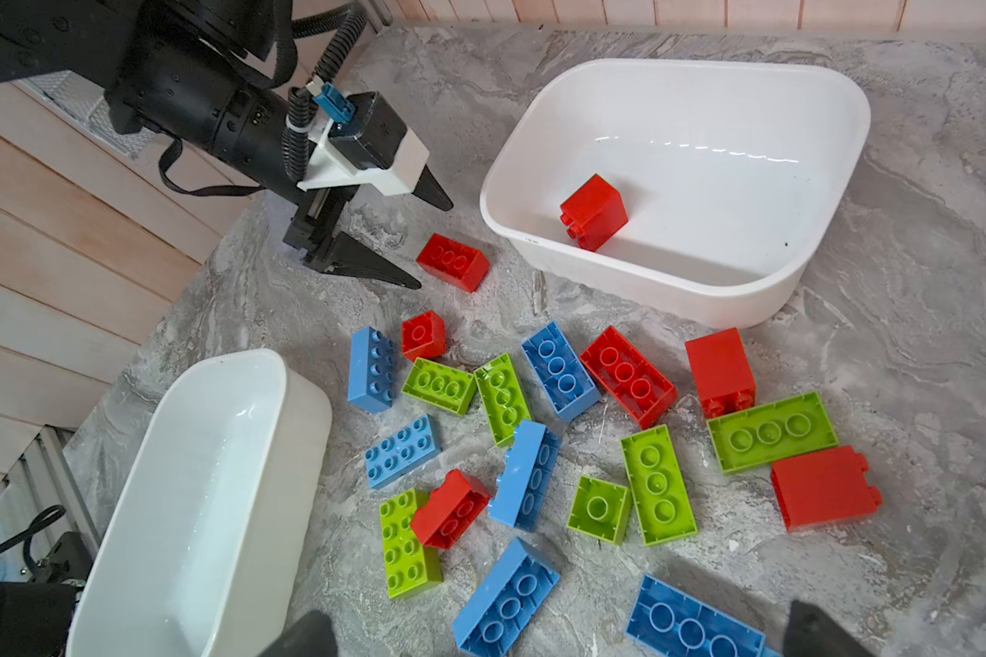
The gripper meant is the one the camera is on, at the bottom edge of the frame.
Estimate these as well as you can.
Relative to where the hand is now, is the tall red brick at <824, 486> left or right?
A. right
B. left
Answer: A
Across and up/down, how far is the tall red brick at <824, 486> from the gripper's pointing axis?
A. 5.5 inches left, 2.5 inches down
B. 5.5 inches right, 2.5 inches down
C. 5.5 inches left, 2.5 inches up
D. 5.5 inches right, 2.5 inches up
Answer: B
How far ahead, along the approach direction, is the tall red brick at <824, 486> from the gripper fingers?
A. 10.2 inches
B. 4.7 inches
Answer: B
